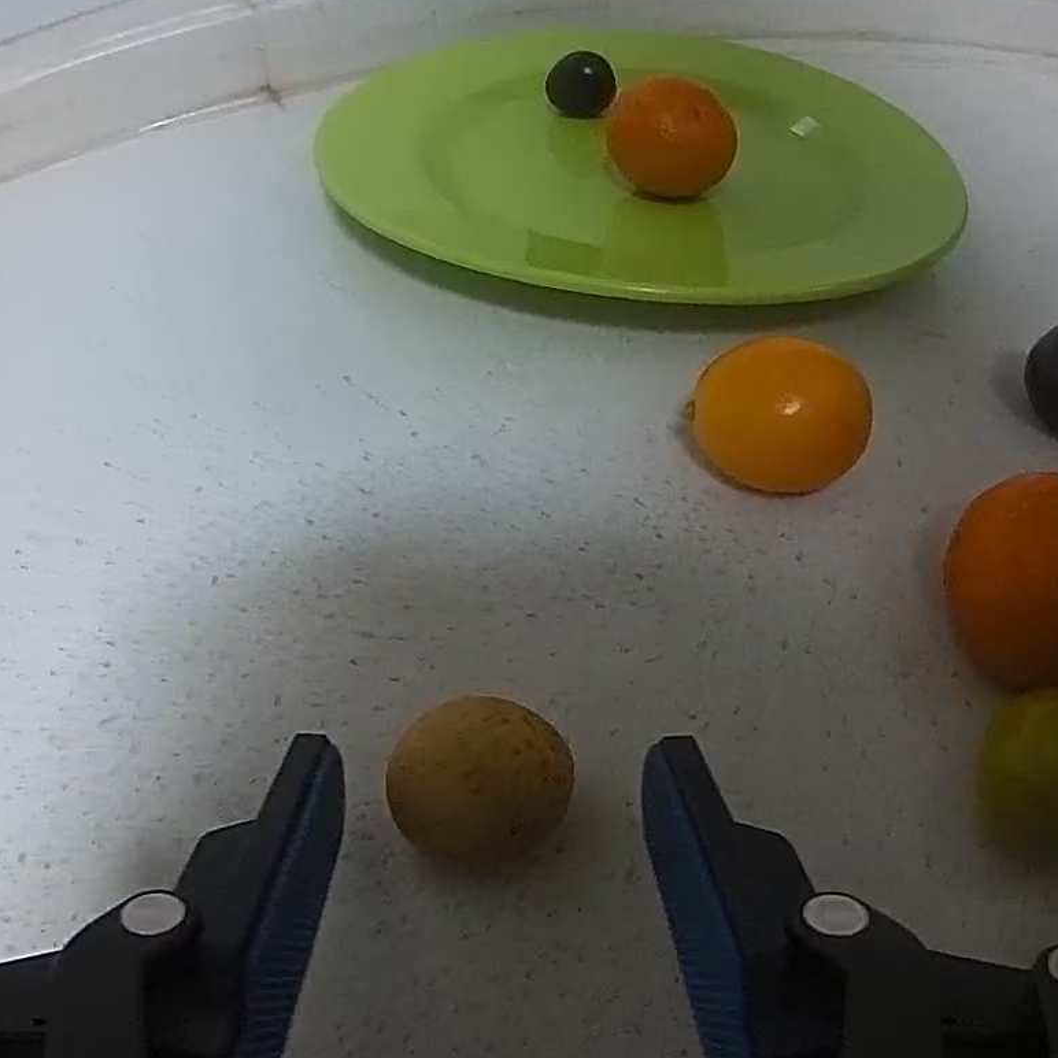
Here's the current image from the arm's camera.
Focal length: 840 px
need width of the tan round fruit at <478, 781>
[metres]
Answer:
0.027
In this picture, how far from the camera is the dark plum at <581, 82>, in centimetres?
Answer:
27.2
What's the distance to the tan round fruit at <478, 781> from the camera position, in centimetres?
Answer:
11.3
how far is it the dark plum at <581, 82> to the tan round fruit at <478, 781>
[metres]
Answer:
0.257
